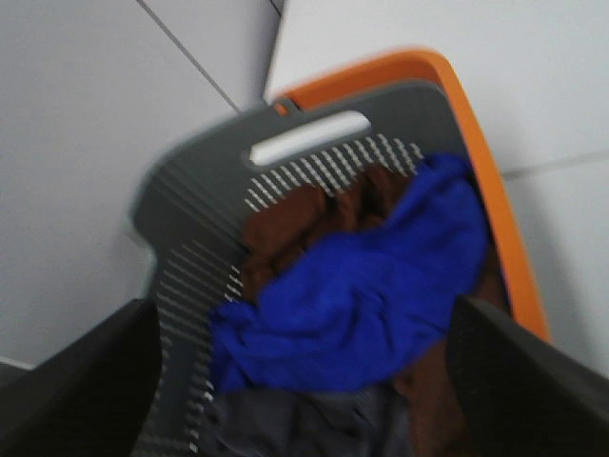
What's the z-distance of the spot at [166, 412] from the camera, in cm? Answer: 34.8
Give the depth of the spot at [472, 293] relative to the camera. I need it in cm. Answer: 33.2
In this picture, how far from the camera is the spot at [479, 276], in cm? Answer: 33.7
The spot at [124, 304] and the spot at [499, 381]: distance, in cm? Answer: 43.2
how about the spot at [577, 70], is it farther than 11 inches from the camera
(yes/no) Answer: Yes.
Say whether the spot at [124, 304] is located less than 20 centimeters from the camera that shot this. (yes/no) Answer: No.
